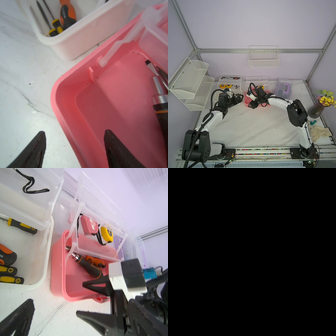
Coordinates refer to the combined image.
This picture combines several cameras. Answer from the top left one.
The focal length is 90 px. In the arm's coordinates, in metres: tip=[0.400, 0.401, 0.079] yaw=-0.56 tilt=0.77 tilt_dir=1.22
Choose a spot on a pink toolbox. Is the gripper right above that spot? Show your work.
Pink toolbox: pixel (66, 90)
Going straight down, the gripper lands at: (75, 135)
Error right in the picture ≈ -0.018 m
Error up in the picture ≈ 0.051 m
Picture right, in the arm's axes = (cos(yaw), sin(yaw)) = (cos(-0.56), sin(-0.56)) = (0.847, -0.531)
Picture up, in the arm's axes = (-sin(yaw), cos(yaw)) = (0.531, 0.847)
Move = error right × picture right + error up × picture up = -0.018 × (0.847, -0.531) + 0.051 × (0.531, 0.847) = (0.012, 0.053) m
New position = tip + move = (0.400, 0.401) + (0.012, 0.053) = (0.412, 0.454) m
Length of the move = √(0.012² + 0.053²) = 0.054 m
Lined up (within 0.02 m)? 0.054 ≥ 0.02, so no
